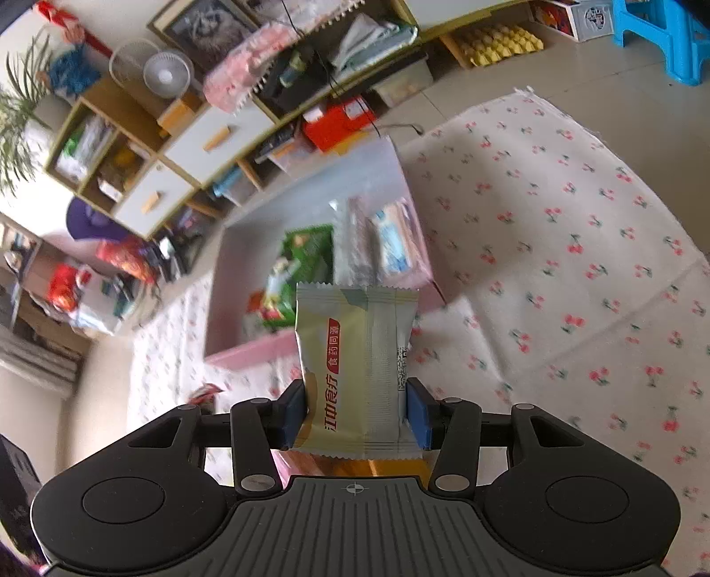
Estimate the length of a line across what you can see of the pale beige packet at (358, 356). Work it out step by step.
Real span ≈ 6.5 cm
Edge pixels: (356, 459), (361, 288)
Apparent span = √((361 − 356)² + (459 − 288)²) = 171 px
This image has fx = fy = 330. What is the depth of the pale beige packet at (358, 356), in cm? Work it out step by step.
Distance = focal length × real span ÷ apparent span = 330 × 6.5 ÷ 171 = 12.5 cm
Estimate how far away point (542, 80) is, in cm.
70.2
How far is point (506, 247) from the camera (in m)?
0.25
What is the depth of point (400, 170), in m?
0.29
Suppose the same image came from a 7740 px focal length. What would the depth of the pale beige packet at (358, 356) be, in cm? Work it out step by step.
Distance = focal length × real span ÷ apparent span = 7740 × 6.5 ÷ 171 = 294.2 cm
